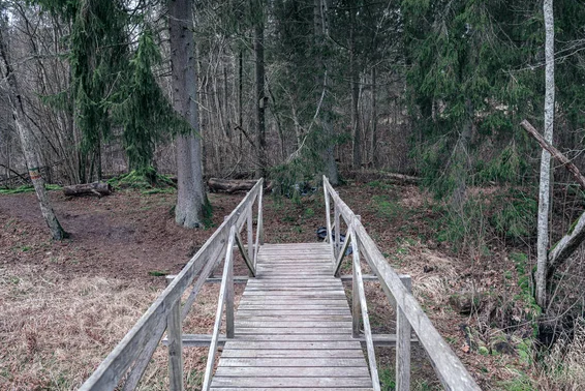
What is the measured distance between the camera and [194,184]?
9.90 m

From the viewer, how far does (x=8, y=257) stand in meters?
7.90

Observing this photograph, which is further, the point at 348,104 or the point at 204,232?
the point at 348,104

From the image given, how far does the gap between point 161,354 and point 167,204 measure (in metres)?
7.73

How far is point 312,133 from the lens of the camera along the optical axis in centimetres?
1069

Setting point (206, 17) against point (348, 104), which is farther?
point (348, 104)

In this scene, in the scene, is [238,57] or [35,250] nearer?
[35,250]

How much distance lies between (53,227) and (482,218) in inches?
359

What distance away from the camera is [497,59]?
8300mm

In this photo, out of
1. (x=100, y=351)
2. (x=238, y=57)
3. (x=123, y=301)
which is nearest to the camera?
(x=100, y=351)

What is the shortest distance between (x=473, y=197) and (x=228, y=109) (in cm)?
1232

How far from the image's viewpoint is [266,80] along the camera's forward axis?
48.8 feet

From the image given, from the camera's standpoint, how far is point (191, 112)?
31.5ft

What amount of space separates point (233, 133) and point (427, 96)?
942 cm

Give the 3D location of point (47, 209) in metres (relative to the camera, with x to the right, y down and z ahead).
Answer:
(-5.36, 0.30, 8.79)

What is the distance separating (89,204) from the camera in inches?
511

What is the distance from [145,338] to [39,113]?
55.4 ft

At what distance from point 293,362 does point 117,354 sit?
2.24 m

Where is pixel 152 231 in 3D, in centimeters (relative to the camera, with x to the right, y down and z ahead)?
(-340, 86, 977)

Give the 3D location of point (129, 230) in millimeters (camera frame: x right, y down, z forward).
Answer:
(-4009, 852, 9920)

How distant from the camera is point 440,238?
924 cm

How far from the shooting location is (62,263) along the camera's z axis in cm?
777

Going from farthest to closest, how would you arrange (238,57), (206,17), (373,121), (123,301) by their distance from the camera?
(373,121)
(238,57)
(206,17)
(123,301)
